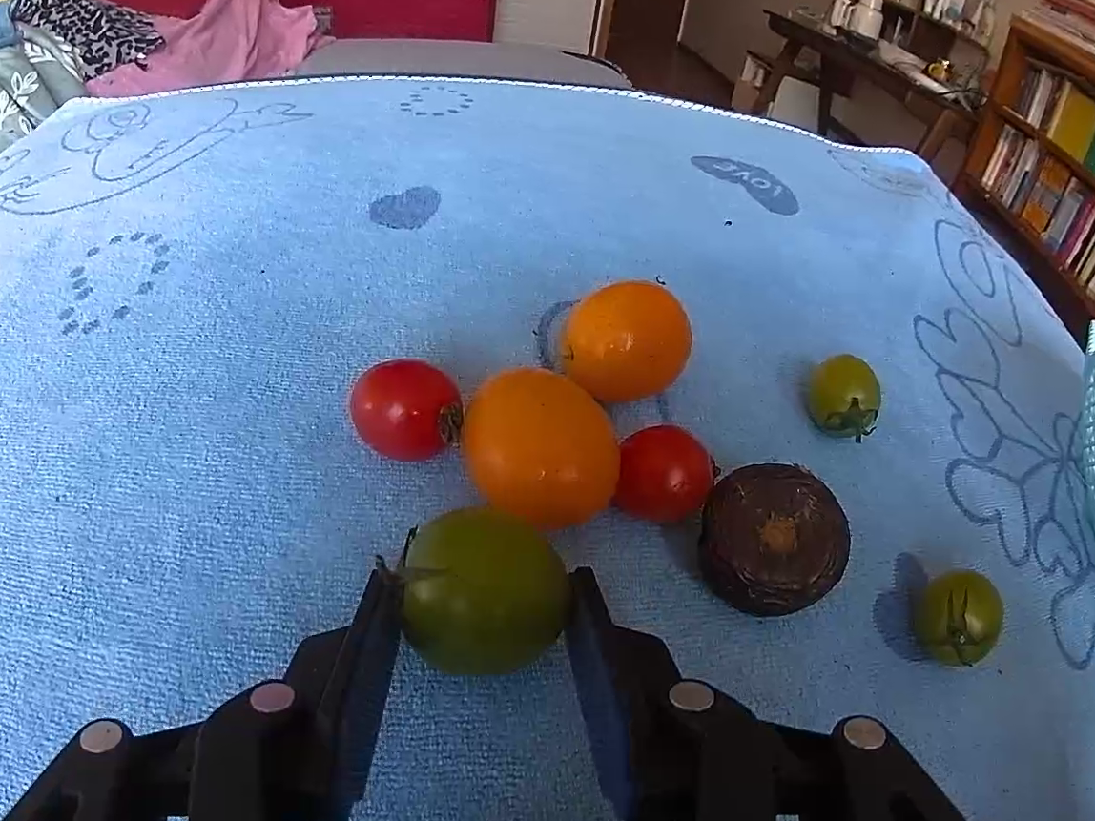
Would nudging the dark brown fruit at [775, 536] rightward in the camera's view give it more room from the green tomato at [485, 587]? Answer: yes
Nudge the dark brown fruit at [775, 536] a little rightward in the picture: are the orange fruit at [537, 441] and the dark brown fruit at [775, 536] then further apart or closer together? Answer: further apart
